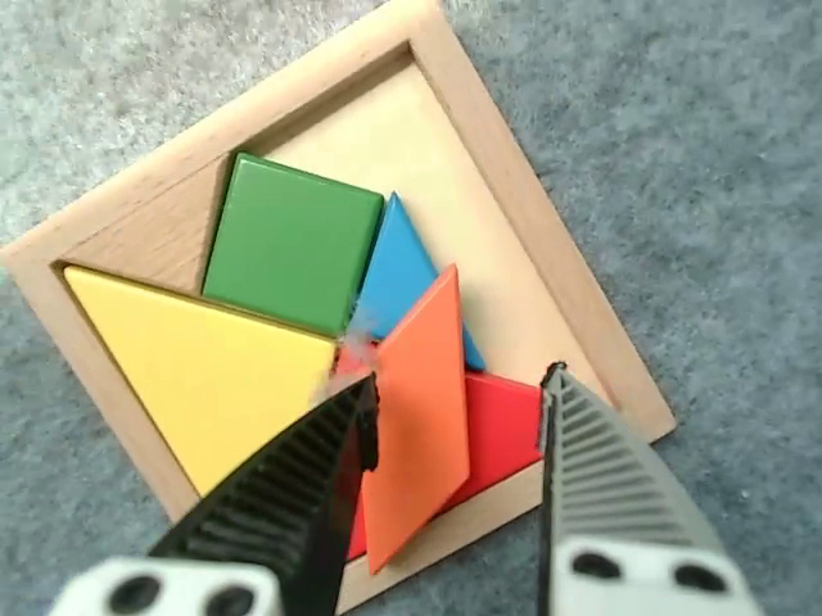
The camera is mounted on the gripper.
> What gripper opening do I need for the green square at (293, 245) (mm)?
36 millimeters
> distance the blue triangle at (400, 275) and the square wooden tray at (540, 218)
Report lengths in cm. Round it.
4 centimeters
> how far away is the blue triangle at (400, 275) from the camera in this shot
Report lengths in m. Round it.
0.14 meters
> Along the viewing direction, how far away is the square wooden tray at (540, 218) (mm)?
137 millimeters
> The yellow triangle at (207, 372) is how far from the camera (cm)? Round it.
14 centimeters
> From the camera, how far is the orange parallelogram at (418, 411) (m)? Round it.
0.13 meters
